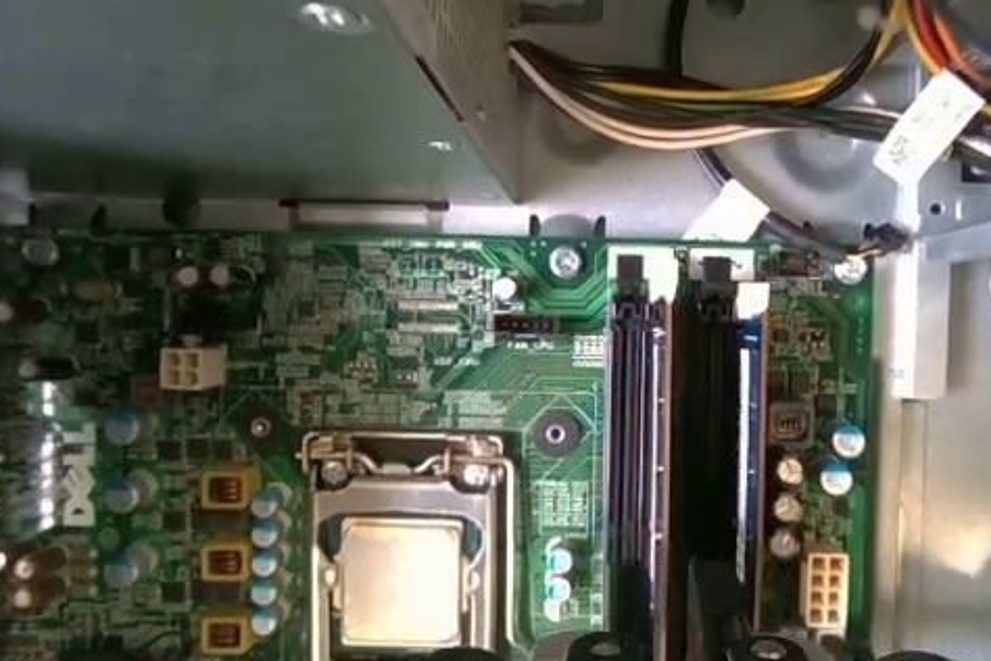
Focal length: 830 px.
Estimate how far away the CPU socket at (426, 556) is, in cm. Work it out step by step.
Actual span ≈ 5.0 cm
Opposite edges: (312, 562), (510, 553)
Apparent span = √((510 − 312)² + (562 − 553)²) = 198 px
Distance = focal length × actual span ÷ apparent span = 830 × 5.0 ÷ 198 = 21.0 cm
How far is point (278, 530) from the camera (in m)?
0.21
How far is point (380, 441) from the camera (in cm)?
20.8
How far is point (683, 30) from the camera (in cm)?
21.6
